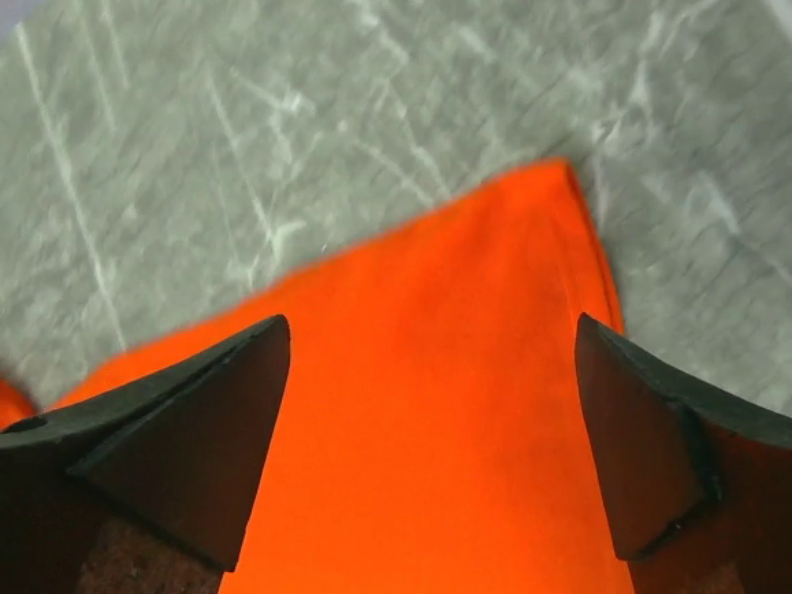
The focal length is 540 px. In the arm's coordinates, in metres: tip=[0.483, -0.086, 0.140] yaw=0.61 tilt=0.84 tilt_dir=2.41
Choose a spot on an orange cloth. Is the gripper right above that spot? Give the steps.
Orange cloth: at (430, 467)
Going straight down, the gripper lands at: (498, 286)
Gap right in the image ≈ -0.037 m
Gap up in the image ≈ -0.096 m
Image right, in the arm's axes = (cos(yaw), sin(yaw)) = (cos(0.61), sin(0.61)) = (0.820, 0.573)
Image up, in the arm's axes = (-sin(yaw), cos(yaw)) = (-0.573, 0.820)
Move = gap right × image right + gap up × image up = -0.037 × (0.820, 0.573) + (-0.096) × (-0.573, 0.820) = (0.025, -0.100) m
New position = tip + move = (0.483, -0.086) + (0.025, -0.100) = (0.508, -0.186) m
Length of the move = √(0.025² + (-0.100)²) = 0.103 m
Lined up (within 0.02 m)? 0.103 ≥ 0.02, so no
